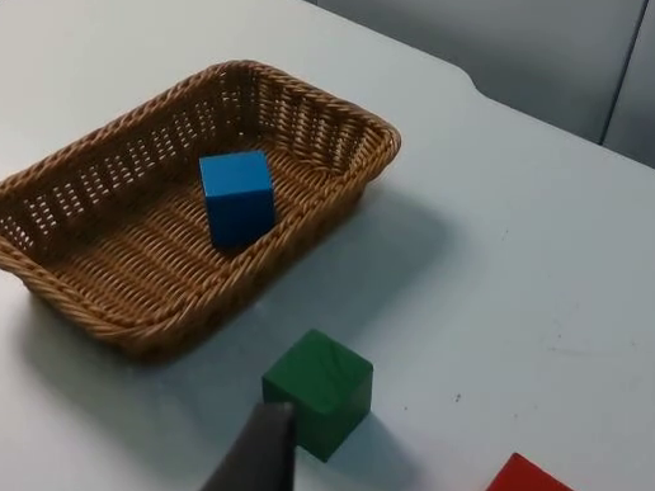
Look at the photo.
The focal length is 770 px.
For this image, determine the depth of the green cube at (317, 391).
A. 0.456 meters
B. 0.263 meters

A.

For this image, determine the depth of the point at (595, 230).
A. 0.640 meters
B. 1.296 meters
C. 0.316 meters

A.

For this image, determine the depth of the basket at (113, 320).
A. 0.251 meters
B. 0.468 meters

B.

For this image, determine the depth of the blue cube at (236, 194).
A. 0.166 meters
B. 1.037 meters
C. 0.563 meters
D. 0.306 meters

C.

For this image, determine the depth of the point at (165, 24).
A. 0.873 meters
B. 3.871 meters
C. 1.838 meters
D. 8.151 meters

A.

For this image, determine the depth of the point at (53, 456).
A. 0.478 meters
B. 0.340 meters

A.

